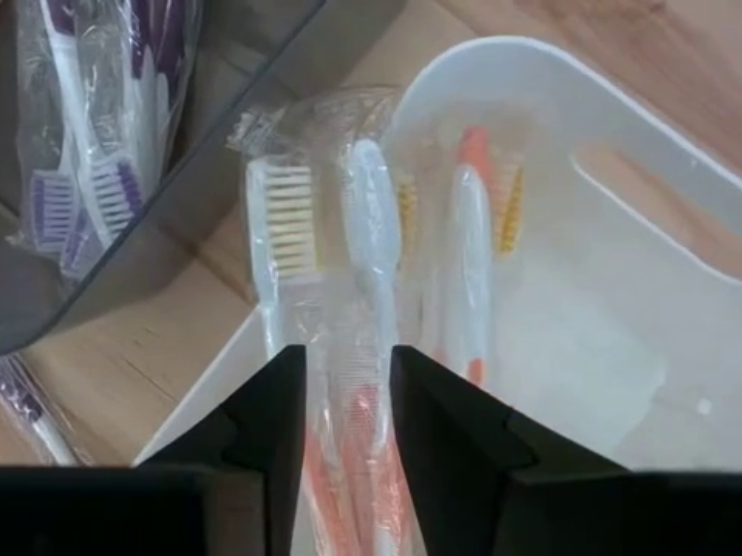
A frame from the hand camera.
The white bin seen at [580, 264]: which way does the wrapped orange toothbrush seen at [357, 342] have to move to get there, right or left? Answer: Right
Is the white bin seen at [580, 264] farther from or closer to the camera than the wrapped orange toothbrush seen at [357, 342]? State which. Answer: Farther
